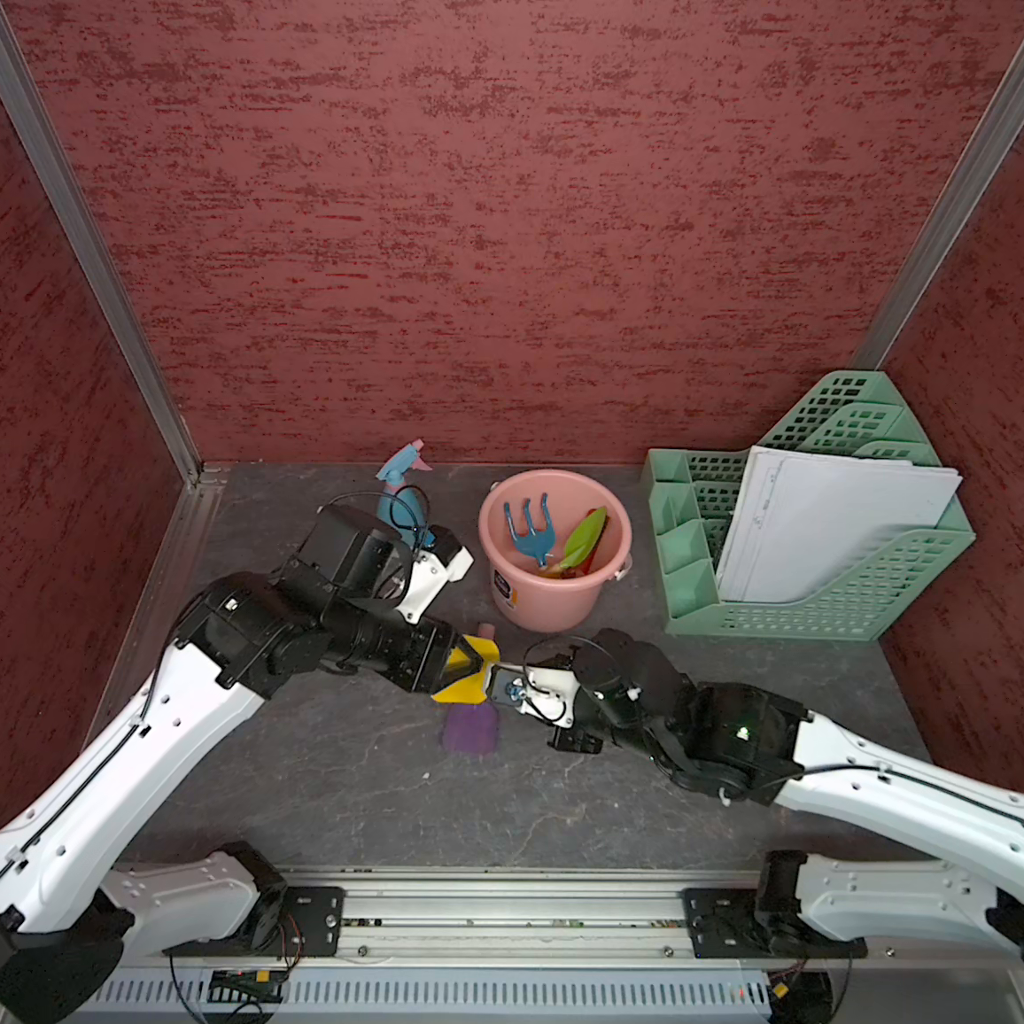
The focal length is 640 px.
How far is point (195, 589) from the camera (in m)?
1.067
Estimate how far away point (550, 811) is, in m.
0.840
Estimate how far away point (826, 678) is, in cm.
96.7
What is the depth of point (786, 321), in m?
1.026
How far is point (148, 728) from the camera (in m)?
0.415
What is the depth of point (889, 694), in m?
0.958
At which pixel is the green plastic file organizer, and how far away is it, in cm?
(694, 493), 108.6 cm
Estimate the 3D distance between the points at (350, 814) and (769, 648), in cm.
66.6
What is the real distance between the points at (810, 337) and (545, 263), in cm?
46.5
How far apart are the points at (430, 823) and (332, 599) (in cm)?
47.3
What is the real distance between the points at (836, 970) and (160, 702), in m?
0.798
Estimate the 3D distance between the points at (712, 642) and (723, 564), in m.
0.132
